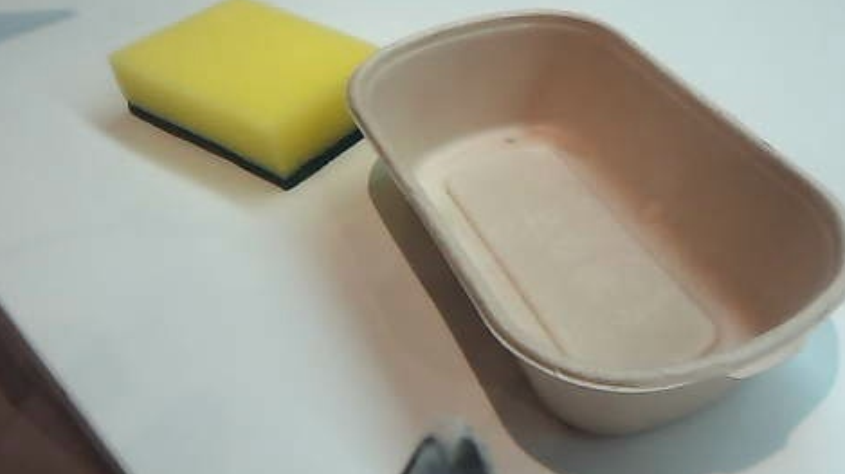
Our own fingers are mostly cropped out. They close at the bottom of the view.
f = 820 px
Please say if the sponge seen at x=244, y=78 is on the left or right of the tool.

Left, no doubt.

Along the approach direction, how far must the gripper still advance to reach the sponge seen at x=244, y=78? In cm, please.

The sponge seen at x=244, y=78 is 23.9cm ahead.

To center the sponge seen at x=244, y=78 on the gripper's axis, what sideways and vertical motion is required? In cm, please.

It's 11.1cm to the left and 7.7cm down.

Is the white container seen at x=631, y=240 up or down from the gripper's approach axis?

It's down in the gripper's frame.

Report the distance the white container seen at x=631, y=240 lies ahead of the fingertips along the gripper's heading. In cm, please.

17.5cm from the fingertips.

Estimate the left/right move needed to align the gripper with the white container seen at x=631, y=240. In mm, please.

Should be 46mm to the right.

